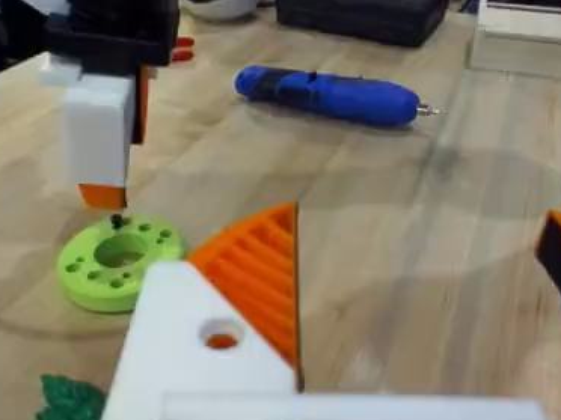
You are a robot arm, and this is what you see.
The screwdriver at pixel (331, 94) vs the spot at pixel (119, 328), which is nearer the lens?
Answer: the spot at pixel (119, 328)
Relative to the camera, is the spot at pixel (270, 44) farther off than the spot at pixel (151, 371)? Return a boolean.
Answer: true
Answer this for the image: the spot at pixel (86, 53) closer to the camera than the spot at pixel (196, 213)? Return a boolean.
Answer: true
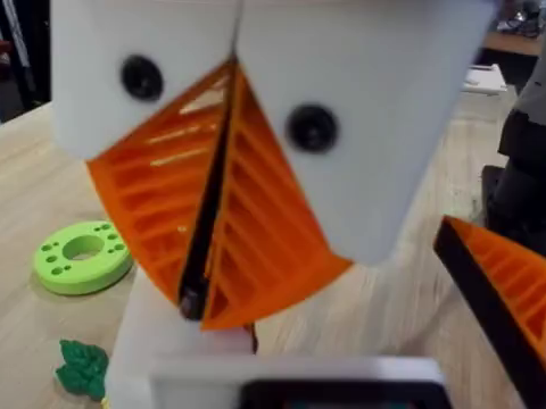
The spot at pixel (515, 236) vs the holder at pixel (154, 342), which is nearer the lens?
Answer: the holder at pixel (154, 342)
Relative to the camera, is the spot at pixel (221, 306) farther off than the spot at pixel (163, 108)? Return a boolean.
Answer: true
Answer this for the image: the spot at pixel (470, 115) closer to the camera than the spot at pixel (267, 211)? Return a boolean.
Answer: false
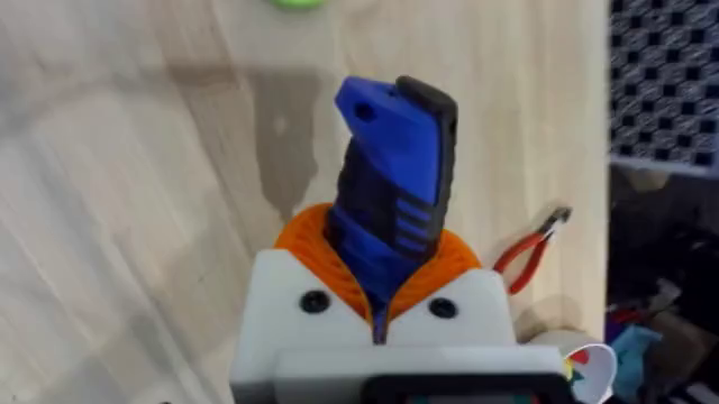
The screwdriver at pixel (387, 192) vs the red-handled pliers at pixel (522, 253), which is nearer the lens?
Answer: the screwdriver
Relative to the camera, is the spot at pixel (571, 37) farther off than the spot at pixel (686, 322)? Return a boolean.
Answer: false
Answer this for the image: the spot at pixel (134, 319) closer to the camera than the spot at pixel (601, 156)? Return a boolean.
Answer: true
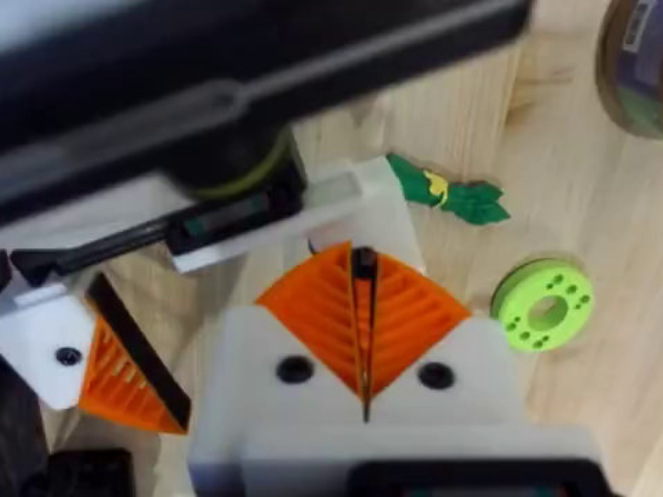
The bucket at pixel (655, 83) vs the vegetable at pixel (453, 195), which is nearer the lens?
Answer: the bucket
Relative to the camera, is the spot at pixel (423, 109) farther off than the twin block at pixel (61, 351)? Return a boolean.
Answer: true
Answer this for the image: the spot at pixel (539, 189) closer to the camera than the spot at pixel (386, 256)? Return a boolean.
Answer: false
